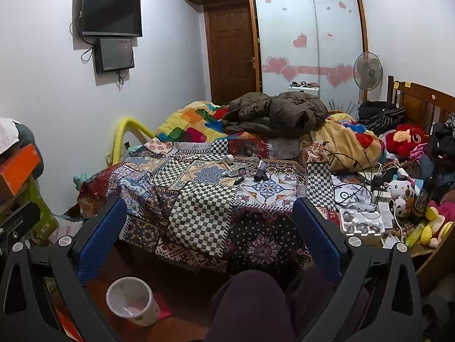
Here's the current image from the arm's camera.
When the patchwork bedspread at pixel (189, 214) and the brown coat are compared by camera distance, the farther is the brown coat.
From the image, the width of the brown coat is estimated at 20 cm.
